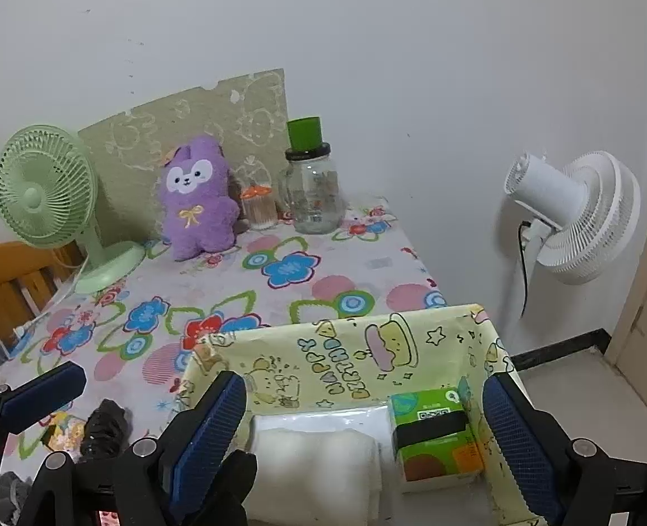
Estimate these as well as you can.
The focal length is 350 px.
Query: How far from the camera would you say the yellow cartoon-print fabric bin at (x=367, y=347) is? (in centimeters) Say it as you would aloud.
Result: twenty-two centimetres
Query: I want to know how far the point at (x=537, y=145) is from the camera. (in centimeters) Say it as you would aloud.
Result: sixty-five centimetres
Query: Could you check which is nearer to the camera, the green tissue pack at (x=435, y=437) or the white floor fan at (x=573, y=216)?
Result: the green tissue pack
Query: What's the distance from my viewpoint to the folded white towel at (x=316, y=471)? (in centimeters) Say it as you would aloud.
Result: nineteen centimetres
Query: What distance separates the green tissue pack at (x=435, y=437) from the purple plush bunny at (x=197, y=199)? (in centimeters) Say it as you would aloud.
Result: fifty-one centimetres
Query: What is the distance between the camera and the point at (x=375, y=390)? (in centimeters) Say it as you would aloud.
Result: twenty-four centimetres
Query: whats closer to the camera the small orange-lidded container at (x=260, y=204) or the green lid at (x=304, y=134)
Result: the green lid
